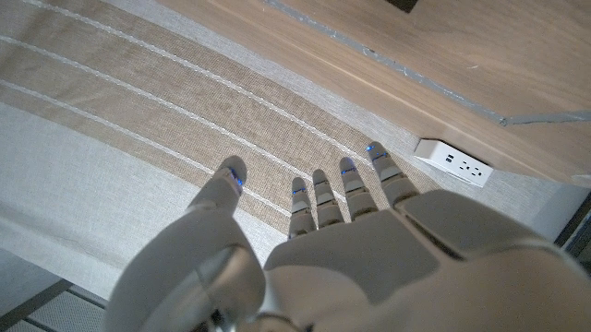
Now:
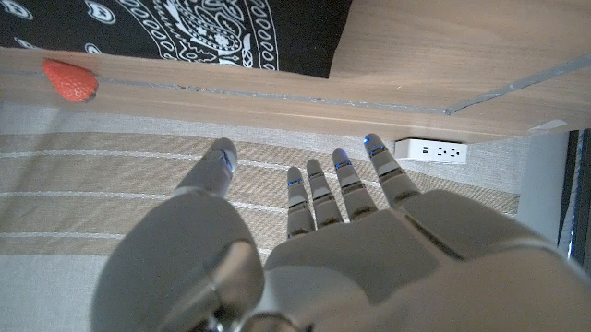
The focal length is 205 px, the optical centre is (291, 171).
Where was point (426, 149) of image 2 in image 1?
[450, 158]
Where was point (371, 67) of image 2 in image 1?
[461, 23]
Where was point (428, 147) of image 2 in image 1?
[454, 156]
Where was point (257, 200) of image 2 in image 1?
[262, 144]
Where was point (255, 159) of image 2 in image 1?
[273, 101]
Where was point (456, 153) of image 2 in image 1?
[478, 173]
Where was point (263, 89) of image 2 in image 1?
[314, 13]
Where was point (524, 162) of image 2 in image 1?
[538, 209]
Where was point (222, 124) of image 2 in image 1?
[250, 49]
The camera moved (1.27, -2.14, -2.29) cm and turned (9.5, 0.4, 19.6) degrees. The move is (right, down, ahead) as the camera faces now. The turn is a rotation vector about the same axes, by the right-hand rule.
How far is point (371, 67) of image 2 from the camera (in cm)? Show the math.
Same point in image 1: (461, 23)
Lens distortion: small, but non-square pixels can throw off triangulation
Depth by eye ≈ 19.5 cm
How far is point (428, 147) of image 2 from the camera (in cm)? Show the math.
Same point in image 1: (454, 156)
Lens distortion: small
Without the rotation = (454, 156) rotated by (-9.5, -0.4, -19.6) degrees = (440, 137)
Parallax in x = 440 - 428 = 12 px
Pixels from centre = 440 - 291 = 149 px
Depth = (focal length · move right - pixels from centre · move ahead) / parallax = (205 · 1.27 - 149 · (-2.29)) / 12 = (260.35 - (-341.21)) / 12 = 601.56 / 12 = 50.1 cm
